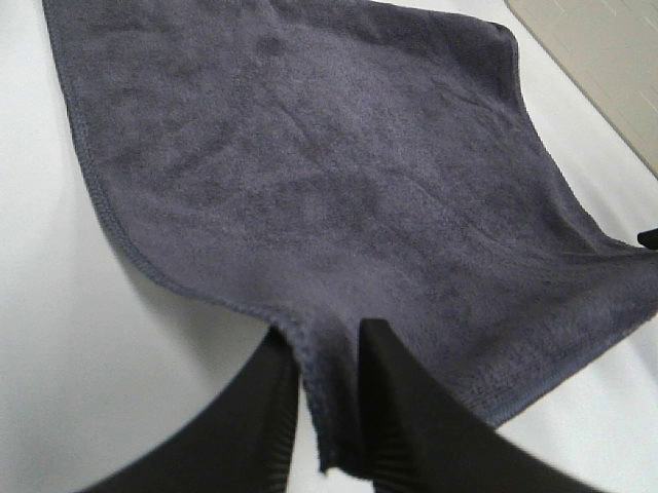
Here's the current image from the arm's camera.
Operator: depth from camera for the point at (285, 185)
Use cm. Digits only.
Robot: 26.8
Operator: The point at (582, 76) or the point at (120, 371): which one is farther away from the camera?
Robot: point at (582, 76)
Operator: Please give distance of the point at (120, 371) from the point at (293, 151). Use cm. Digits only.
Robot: 15.0
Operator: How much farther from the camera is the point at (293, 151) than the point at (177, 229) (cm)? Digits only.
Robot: 6.3
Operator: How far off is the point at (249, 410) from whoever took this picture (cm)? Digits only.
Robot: 7.9
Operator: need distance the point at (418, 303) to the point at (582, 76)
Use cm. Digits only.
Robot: 35.8
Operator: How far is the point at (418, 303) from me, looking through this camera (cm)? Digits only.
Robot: 25.0
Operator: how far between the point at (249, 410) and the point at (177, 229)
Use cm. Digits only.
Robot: 16.1
